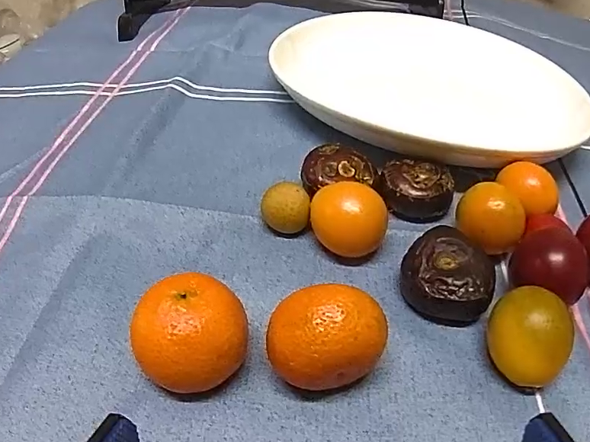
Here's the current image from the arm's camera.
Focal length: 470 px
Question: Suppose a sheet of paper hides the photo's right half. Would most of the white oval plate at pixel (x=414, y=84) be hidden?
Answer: Yes.

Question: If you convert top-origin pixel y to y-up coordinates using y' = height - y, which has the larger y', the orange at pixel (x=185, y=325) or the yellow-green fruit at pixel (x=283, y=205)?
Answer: The yellow-green fruit.

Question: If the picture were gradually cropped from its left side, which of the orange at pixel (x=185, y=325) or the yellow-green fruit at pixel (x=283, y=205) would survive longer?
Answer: The yellow-green fruit.

